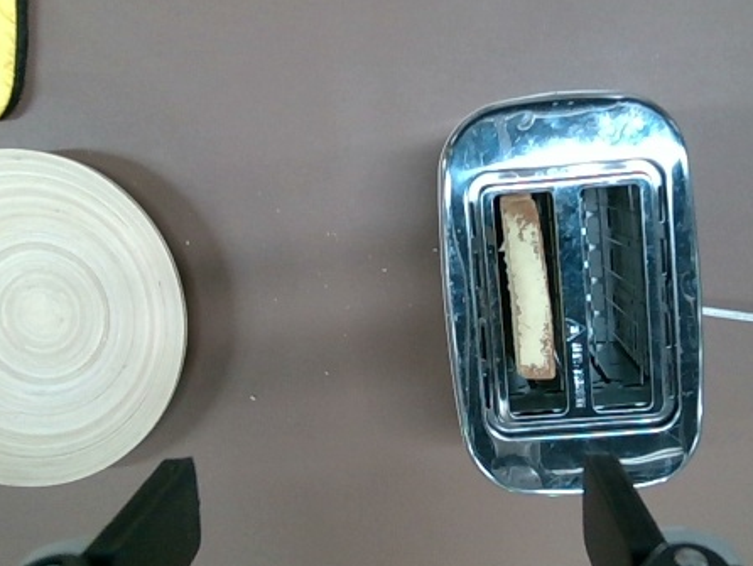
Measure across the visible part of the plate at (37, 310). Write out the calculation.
Actual size ≈ 30.9 cm
Edges: (38, 152), (38, 485)
Size in the image = 485 - 152 = 333 px
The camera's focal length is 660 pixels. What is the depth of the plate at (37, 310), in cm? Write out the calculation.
Distance from the camera = focal length × actual size / size in the image = 660 × 30.9 / 333 = 61.2 cm
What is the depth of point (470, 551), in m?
0.607
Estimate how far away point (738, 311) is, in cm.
57.3
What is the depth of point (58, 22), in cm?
58.7
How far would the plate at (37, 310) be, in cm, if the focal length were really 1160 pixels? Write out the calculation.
Distance from the camera = focal length × actual size / size in the image = 1160 × 30.9 / 333 = 107.6 cm
